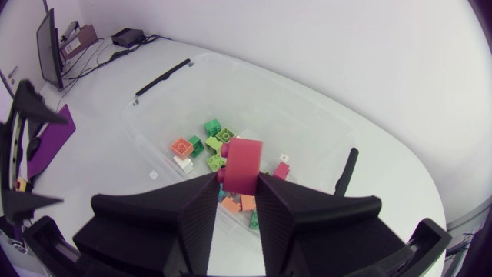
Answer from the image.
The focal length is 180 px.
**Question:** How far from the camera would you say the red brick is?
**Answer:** 9.5 cm.

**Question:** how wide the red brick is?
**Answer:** 1.9 cm.

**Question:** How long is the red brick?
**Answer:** 3.1 cm.

